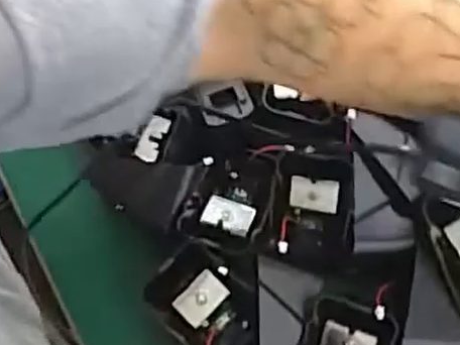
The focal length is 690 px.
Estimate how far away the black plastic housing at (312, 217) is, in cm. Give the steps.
Endpoints: (306, 152), (307, 268)
Physical size ~ 6.7 cm
Size in the image = sqrt((307 - 306)**2 + (268 - 152)**2) = 116 px
Distance = focal length * physical size / size in the image = 690 * 6.7 / 116 = 39.9 cm
